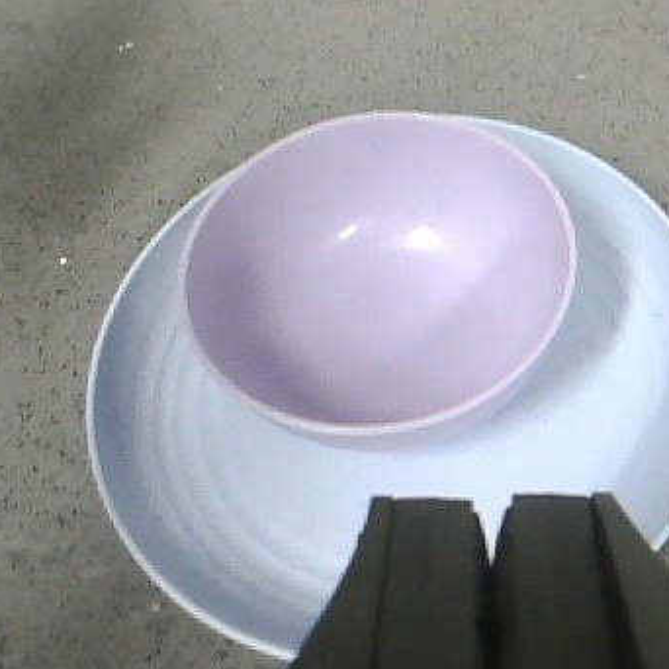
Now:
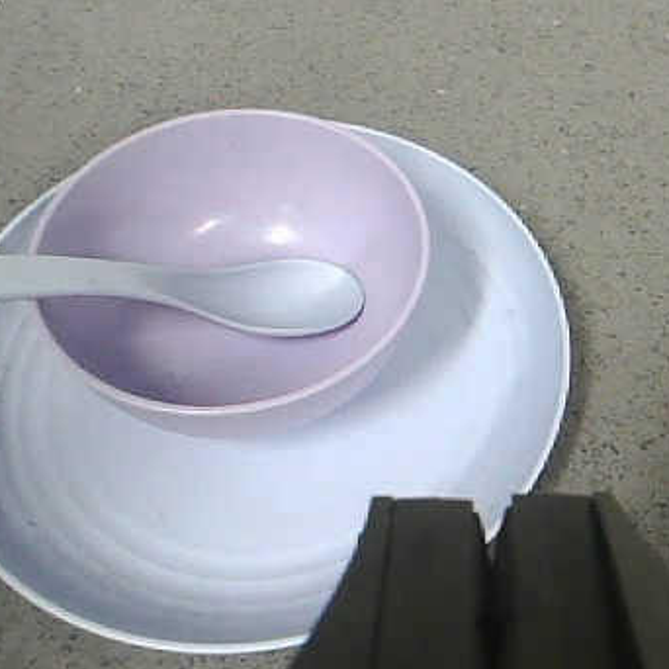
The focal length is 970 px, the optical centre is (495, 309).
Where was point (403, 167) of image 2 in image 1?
[544, 165]
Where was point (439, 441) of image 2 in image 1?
[585, 452]
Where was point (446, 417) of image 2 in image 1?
[593, 427]
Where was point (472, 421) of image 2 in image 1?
[620, 432]
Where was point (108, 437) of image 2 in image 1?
[257, 443]
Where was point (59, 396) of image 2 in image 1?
[210, 400]
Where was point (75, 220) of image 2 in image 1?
[222, 227]
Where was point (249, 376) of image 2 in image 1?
[392, 382]
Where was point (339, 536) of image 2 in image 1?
hidden
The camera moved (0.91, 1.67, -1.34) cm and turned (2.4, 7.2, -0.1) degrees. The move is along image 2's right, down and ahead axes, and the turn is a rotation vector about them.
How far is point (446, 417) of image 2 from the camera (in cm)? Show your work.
Match in image 1: (593, 427)
Lens distortion: small
Corrected for the turn = (593, 427) rotated by (-2.4, -7.2, 0.1) degrees = (471, 468)
Shift in y = 468 − 417 = 51 px
Pixels from centre = 468 − 309 = 159 px
Depth = (focal length × move down − pixels from centre × move ahead) ÷ shift = (970 × 1.67 − 159 × (-1.34)) ÷ 51 = (1619.9 − (-213.06)) ÷ 51 = 1832.96 ÷ 51 = 35.9 cm
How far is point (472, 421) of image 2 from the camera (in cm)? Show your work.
Match in image 1: (620, 432)
Lens distortion: small
Corrected for the turn = (620, 432) rotated by (-2.4, -7.2, 0.1) degrees = (498, 473)
Shift in y = 473 − 421 = 52 px
Pixels from centre = 473 − 309 = 164 px
Depth = (focal length × move down − pixels from centre × move ahead) ÷ shift = (970 × 1.67 − 164 × (-1.34)) ÷ 52 = (1619.9 − (-219.76)) ÷ 52 = 1839.66 ÷ 52 = 35.4 cm
